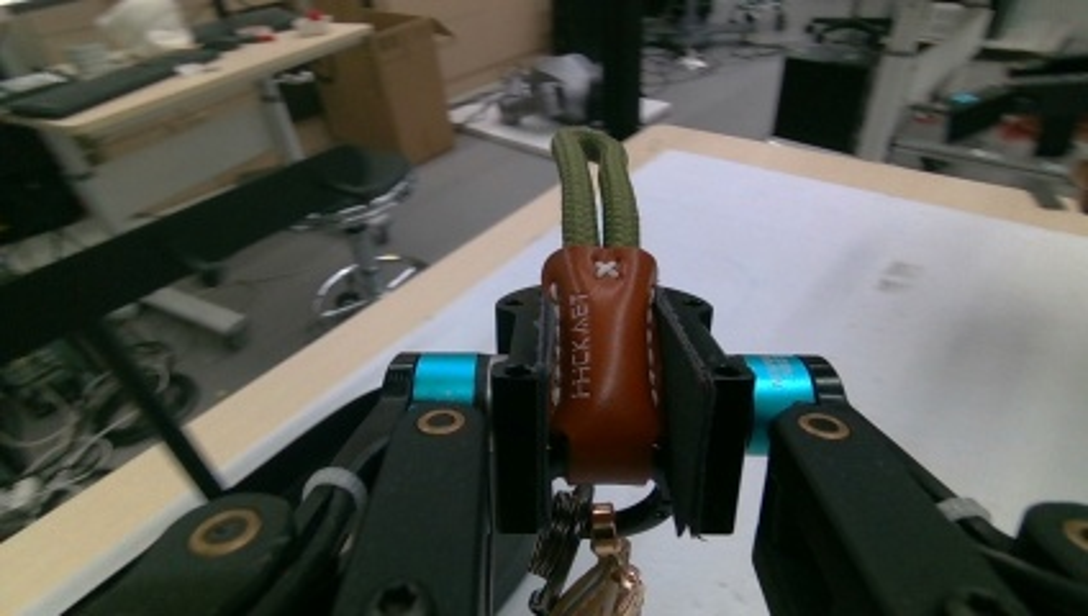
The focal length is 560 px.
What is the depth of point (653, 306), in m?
0.103
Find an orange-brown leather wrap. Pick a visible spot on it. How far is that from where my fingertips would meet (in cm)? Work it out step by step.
Where the fingertips would meet: pixel (595, 339), depth ≈ 11.2 cm
Orange-brown leather wrap: pixel (606, 368), depth ≈ 9.2 cm
Forward = object depth − fingertip depth = 9.2 − 11.2 = -2.0 cm
Right of the fingertips ≈ 0.0 cm
Down from the fingertips ≈ 0.4 cm
Total distance = √(forward² + right² + down²) = √((-2.0)² + 0.0² + 0.4²) = 2.0 cm
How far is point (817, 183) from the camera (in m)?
0.595
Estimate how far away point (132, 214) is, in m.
1.582
